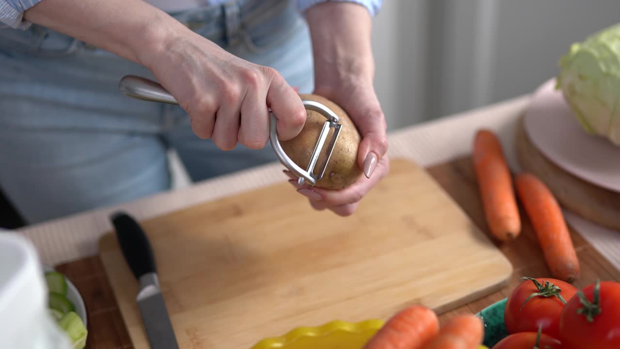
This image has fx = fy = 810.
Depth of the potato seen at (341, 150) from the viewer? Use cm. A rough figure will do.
approx. 67 centimeters
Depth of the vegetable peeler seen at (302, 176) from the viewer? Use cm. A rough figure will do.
approx. 65 centimeters
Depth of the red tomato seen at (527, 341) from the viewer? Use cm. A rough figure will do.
approx. 56 centimeters
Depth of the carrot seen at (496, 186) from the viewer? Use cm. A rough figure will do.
approx. 80 centimeters
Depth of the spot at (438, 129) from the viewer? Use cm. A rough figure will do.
approx. 94 centimeters
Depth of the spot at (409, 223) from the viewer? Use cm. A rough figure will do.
approx. 78 centimeters
